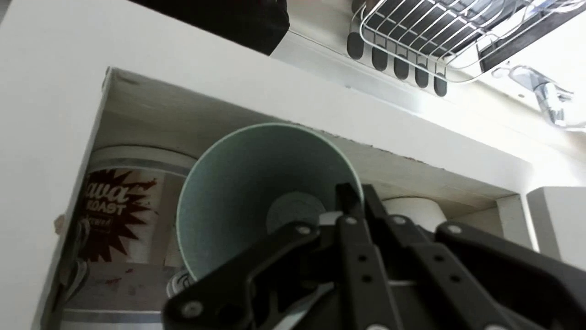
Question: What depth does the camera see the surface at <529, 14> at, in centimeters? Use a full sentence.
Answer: The camera sees the surface at <529, 14> at a depth of 66.2 centimeters.

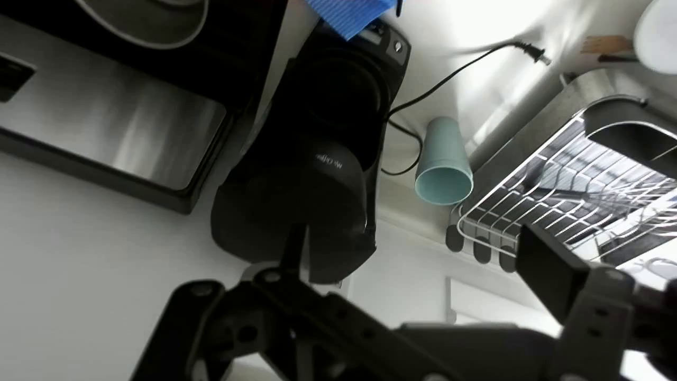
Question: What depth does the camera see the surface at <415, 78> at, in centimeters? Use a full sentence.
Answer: The camera sees the surface at <415, 78> at a depth of 63.2 centimeters.

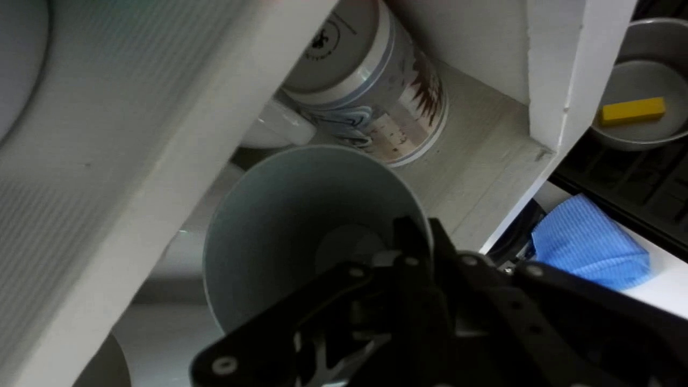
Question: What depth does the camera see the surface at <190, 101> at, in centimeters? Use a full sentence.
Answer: The camera sees the surface at <190, 101> at a depth of 8.9 centimeters.

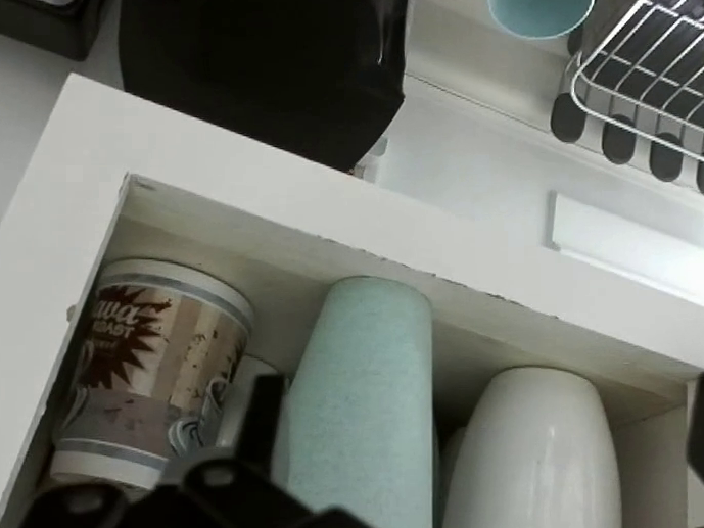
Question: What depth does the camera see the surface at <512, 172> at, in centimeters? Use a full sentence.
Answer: The camera sees the surface at <512, 172> at a depth of 82.0 centimeters.

